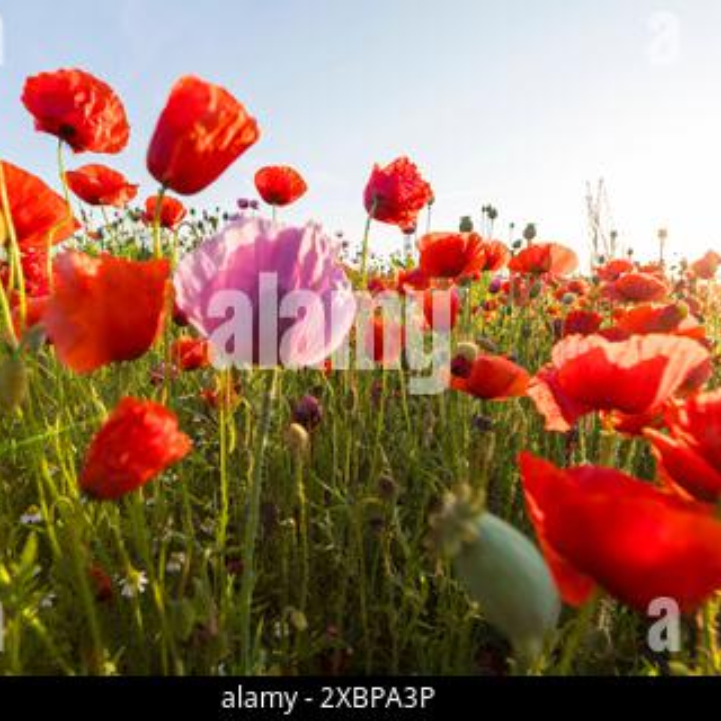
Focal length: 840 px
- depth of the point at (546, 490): 281 millimetres.
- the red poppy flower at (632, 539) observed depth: 262 millimetres.
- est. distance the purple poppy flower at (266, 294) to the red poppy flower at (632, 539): 180 millimetres.
